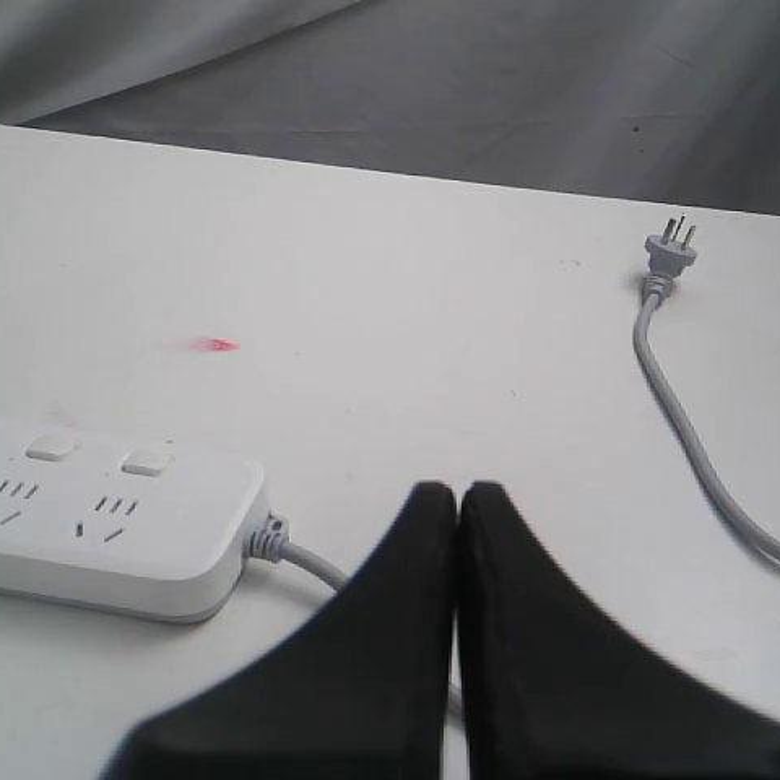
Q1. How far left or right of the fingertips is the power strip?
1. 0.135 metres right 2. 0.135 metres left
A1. 2. 0.135 metres left

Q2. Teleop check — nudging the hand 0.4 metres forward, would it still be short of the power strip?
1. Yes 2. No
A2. 2. No

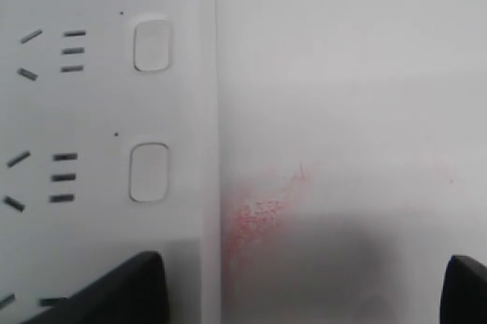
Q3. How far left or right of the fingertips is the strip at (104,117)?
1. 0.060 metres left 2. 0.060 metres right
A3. 1. 0.060 metres left

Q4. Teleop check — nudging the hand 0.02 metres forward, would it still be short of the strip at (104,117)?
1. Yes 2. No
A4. 1. Yes

